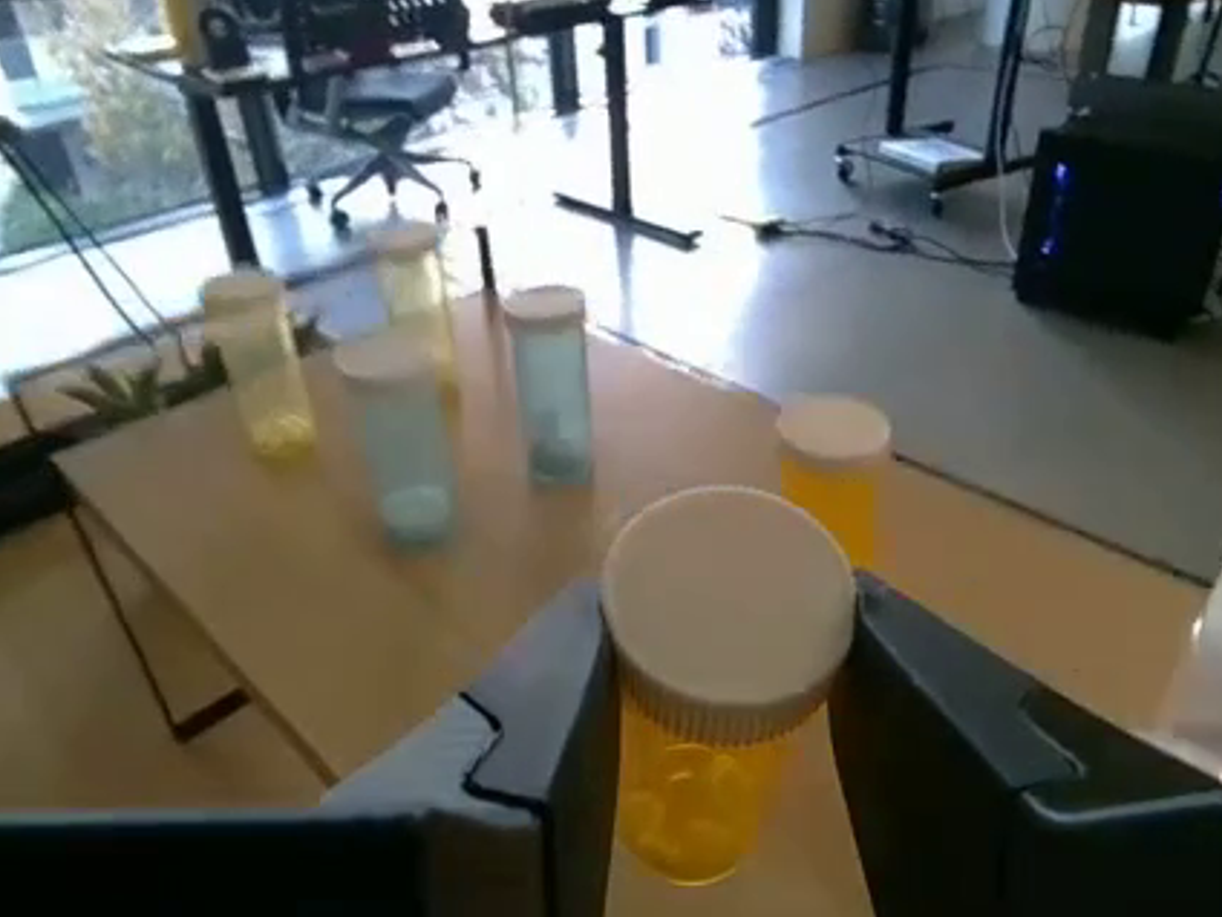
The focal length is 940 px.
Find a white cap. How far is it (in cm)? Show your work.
Location: (724, 575)
Edges: (729, 488), (729, 745)
Size in pixels = 745 − 488 = 257 px
True size ≈ 2.6 cm
Distance = focal length × true size ÷ size in pixels = 940 × 2.6 ÷ 257 = 9.5 cm
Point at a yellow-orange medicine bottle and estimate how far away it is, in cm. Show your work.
Location: (834, 431)
Edges: (782, 481), (877, 481)
Size in pixels = 877 − 782 = 95 px
True size ≈ 2.1 cm
Distance = focal length × true size ÷ size in pixels = 940 × 2.1 ÷ 95 = 20.8 cm
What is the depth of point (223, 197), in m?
2.400
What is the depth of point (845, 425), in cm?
21.5
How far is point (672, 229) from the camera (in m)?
3.158
